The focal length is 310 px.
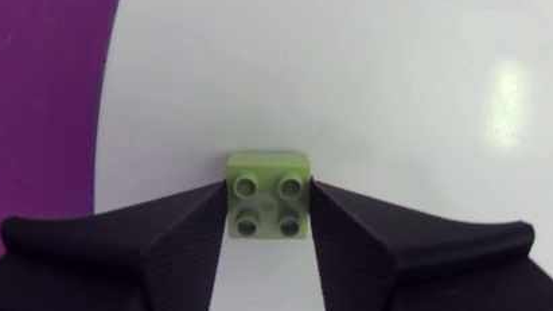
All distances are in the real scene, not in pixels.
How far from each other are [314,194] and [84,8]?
5.44 inches

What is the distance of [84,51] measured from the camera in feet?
0.399

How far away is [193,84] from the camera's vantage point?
5.02 inches

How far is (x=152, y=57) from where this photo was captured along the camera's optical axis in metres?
0.125

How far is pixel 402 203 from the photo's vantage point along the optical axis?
0.465 ft

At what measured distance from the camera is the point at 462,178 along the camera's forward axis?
0.140 m

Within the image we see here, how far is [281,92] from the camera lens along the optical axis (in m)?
0.129

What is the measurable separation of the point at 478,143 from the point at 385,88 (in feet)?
0.209

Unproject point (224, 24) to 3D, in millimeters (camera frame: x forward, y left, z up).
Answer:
(122, 23, 56)

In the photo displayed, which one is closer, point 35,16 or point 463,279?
point 463,279

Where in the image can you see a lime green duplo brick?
[268, 198]

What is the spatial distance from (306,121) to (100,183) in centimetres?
10.7

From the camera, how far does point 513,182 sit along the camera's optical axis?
14.3 centimetres

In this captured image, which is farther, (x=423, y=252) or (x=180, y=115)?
(x=180, y=115)

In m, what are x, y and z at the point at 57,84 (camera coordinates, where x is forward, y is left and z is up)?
(0.124, 0.113, 0.032)

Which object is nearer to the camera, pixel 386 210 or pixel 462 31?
pixel 386 210

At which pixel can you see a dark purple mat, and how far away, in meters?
(26, 49), 0.119 meters

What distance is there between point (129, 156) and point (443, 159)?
15.3 cm

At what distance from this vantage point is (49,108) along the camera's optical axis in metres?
0.127
